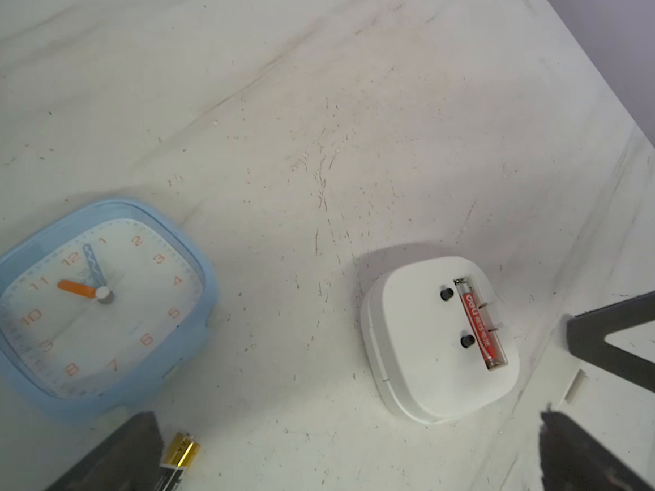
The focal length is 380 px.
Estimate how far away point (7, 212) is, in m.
0.222
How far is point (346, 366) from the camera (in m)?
0.248
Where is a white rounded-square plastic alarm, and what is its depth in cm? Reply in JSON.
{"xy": [442, 362], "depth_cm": 22.9}
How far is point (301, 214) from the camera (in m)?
0.286
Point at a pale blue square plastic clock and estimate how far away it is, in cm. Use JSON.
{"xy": [88, 313], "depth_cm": 18.4}
